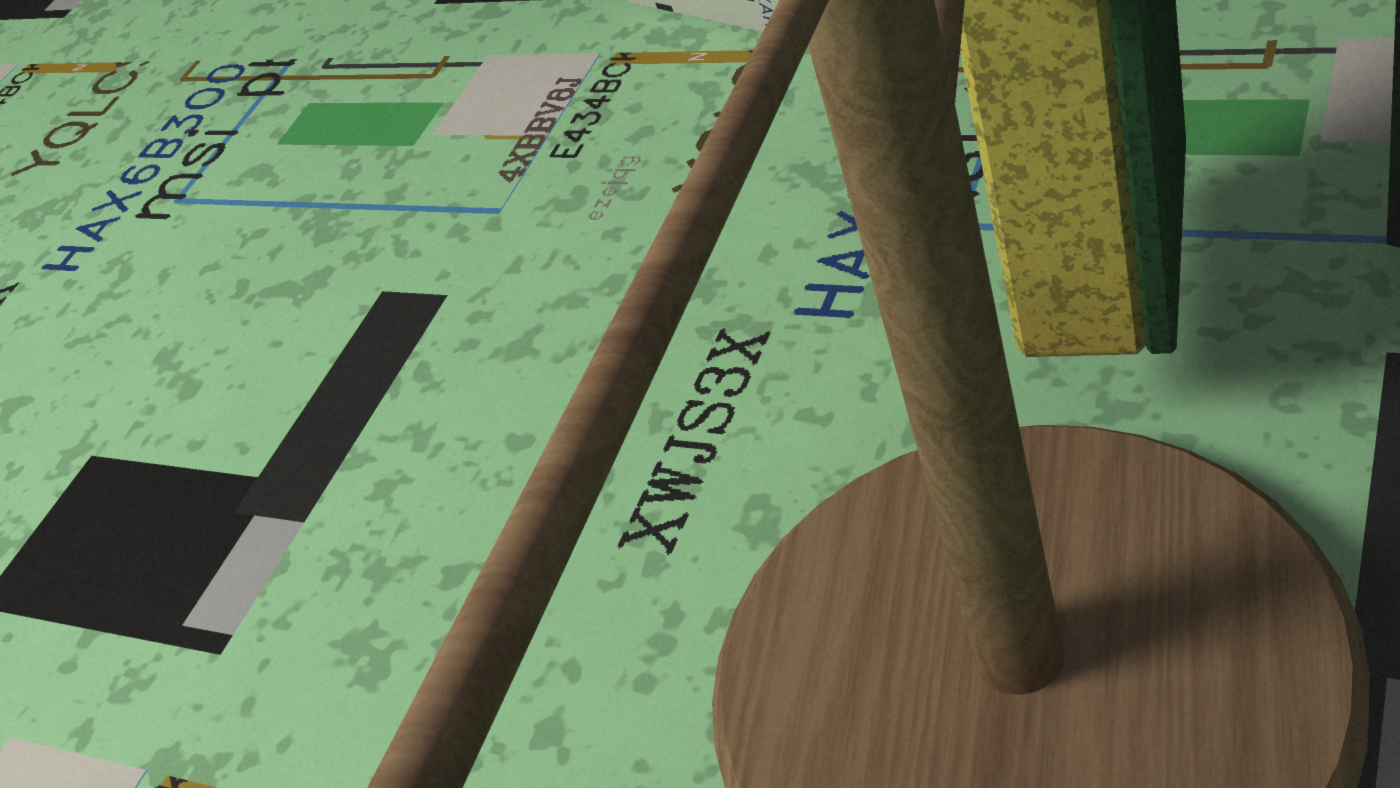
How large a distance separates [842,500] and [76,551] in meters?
0.220

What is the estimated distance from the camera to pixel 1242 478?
327mm

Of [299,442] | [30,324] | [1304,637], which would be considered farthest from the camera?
[30,324]

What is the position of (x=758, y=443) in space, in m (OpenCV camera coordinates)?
(0.015, 0.012, 0.388)

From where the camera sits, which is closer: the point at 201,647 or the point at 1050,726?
the point at 1050,726

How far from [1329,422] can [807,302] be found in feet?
0.446

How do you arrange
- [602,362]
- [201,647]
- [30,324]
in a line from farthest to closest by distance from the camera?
1. [30,324]
2. [201,647]
3. [602,362]

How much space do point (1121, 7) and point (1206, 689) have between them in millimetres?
126

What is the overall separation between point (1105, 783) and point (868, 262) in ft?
0.381

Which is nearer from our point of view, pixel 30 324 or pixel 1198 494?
pixel 1198 494

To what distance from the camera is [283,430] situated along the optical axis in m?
0.442

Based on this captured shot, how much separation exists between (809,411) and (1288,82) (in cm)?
16.4

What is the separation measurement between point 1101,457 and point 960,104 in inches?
6.19

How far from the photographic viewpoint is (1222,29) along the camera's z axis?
0.450 m

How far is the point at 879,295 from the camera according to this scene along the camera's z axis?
0.774 feet

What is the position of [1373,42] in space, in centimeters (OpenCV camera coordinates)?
(18.4, -9.6, 42.8)

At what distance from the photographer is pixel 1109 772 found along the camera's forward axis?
0.942ft

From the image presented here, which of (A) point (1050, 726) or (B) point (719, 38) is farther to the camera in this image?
(B) point (719, 38)

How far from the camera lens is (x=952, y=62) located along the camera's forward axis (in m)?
0.237

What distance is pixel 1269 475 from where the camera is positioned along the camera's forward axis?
0.339 metres

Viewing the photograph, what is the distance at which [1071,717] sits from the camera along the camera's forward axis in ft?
0.974

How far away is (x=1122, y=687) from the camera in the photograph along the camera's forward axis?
0.979 feet

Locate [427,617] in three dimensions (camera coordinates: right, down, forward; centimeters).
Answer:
(-6.6, 5.4, 37.9)
